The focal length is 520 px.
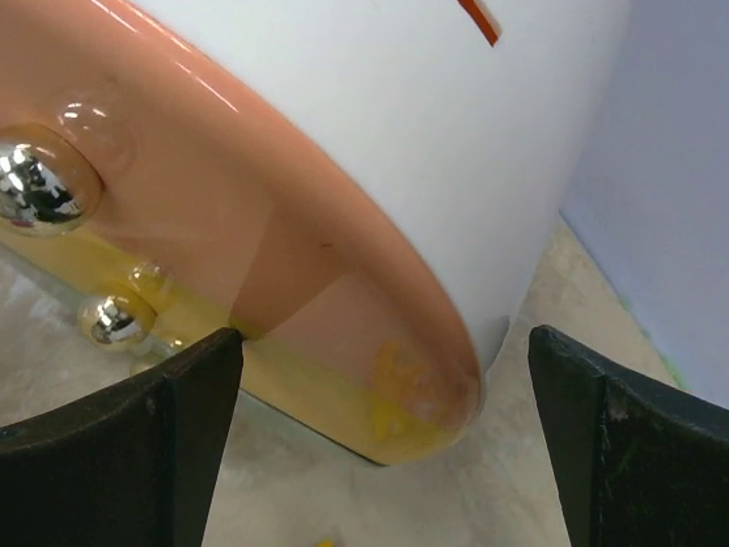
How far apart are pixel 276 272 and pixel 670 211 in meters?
0.309

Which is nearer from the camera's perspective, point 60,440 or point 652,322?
point 60,440

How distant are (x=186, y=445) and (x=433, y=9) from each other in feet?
0.336

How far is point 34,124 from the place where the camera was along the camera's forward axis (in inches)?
4.07

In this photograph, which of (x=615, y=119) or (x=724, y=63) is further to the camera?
(x=615, y=119)

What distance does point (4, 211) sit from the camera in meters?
0.102

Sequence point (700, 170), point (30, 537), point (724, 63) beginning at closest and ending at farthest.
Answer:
point (30, 537) < point (724, 63) < point (700, 170)

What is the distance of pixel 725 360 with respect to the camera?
1.075 feet

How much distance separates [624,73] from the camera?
0.321 meters

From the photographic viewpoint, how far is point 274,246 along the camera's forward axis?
10.4cm

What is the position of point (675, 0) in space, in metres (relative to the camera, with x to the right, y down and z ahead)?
(0.174, -0.153, 0.279)

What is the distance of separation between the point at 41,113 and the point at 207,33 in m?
0.043

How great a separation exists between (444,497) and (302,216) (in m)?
0.252

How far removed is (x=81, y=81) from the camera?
0.286 feet

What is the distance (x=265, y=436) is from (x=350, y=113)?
0.793 feet

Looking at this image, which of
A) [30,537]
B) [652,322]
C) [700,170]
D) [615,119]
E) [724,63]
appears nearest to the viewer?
[30,537]

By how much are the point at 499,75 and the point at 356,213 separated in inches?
1.91

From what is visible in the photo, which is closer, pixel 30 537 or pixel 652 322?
pixel 30 537

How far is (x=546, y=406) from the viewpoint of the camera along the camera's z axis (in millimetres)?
132

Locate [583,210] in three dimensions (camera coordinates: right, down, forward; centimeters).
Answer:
(16.9, -4.9, 38.9)

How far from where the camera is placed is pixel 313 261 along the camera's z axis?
10.2cm

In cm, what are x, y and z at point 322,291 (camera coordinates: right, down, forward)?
(-0.9, 0.4, 11.0)

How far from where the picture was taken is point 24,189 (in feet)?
0.328
